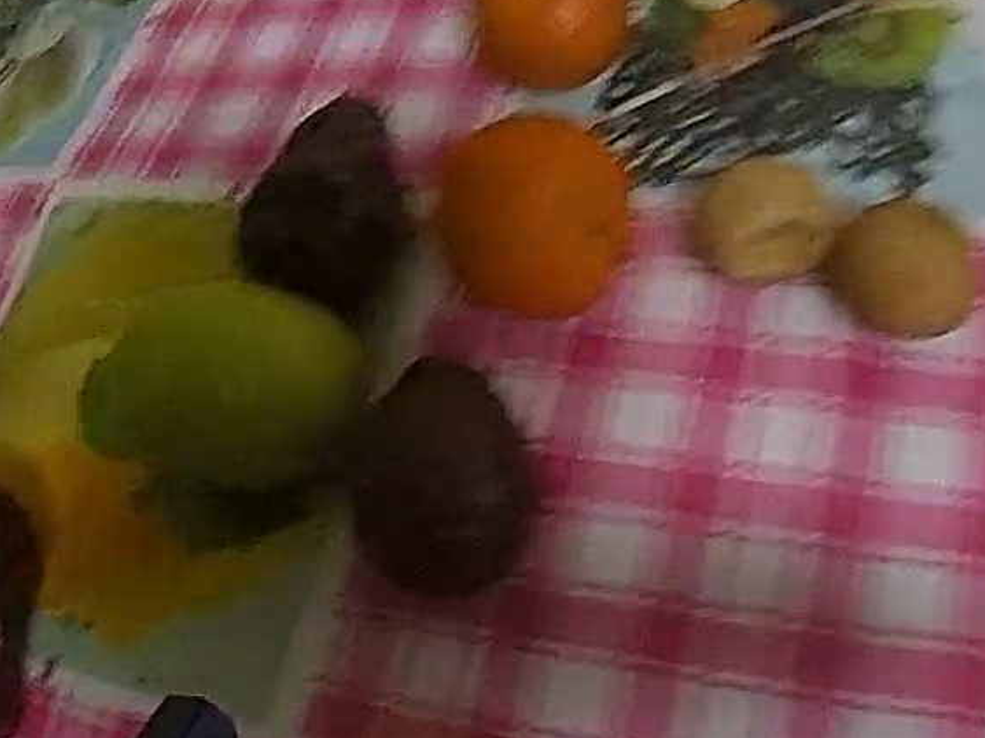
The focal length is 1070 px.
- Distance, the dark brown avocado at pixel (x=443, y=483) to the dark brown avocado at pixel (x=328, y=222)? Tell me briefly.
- roughly 0.063 m
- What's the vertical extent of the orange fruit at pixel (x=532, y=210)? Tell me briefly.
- It stands 0.035 m high.
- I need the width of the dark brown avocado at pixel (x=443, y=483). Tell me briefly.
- My estimate is 0.032 m.
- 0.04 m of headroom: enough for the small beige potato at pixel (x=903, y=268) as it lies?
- Yes
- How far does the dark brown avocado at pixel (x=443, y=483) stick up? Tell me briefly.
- Its top is 0.028 m up.
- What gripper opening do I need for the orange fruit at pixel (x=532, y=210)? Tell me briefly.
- Around 0.035 m across.
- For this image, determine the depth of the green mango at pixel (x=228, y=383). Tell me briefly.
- Roughly 0.182 m.
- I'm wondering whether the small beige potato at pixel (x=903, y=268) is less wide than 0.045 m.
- Yes
